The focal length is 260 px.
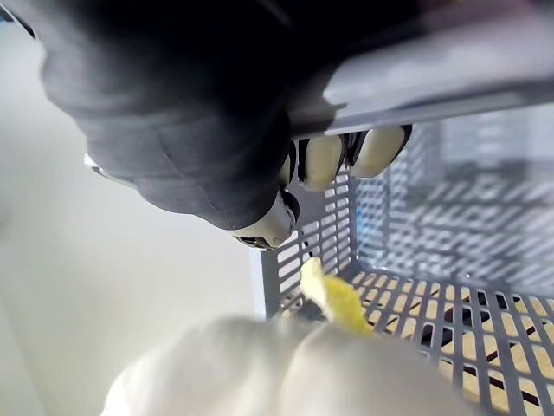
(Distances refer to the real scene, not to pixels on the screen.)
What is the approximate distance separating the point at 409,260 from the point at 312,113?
0.31 meters

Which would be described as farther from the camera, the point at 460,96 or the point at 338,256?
the point at 338,256

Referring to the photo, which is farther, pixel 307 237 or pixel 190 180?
pixel 307 237

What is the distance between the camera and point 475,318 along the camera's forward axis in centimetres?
24.4

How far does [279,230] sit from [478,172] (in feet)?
0.88

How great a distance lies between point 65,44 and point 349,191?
1.012 feet

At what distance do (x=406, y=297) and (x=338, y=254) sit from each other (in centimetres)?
8.4

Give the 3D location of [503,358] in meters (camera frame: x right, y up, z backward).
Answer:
(0.179, -0.108, -0.198)

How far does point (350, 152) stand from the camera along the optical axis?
91 millimetres

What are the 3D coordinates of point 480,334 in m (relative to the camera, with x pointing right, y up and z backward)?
(0.182, -0.101, -0.225)

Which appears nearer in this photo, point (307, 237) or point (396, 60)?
point (396, 60)

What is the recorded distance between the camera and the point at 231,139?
5.6cm

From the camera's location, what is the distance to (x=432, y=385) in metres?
0.09

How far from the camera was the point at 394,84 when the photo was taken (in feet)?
0.20

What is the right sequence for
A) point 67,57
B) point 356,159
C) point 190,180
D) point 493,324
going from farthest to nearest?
point 493,324 → point 356,159 → point 190,180 → point 67,57

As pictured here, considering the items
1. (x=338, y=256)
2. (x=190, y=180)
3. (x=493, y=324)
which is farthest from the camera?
(x=338, y=256)

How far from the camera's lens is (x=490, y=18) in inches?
1.81

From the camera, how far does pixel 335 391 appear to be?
84 millimetres

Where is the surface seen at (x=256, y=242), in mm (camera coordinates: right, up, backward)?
(-6, -11, -118)

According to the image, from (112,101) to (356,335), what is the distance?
106 millimetres

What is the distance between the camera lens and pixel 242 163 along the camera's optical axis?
62mm

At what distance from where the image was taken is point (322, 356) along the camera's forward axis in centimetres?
9.2

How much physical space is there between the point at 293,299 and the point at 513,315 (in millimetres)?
198
